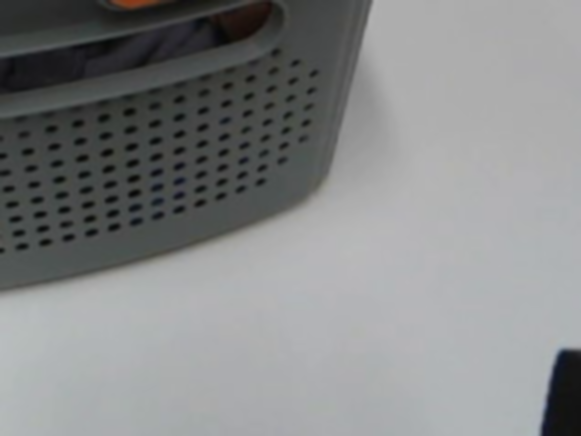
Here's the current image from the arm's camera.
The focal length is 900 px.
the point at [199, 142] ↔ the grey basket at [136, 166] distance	3 centimetres
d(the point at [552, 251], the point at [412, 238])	7 centimetres
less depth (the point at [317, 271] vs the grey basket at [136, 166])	The grey basket at [136, 166]
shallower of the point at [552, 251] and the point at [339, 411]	The point at [339, 411]
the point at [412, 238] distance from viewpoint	46 centimetres
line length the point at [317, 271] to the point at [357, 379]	6 centimetres
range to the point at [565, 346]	43 centimetres
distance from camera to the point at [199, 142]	38 centimetres
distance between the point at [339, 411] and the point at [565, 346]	11 centimetres
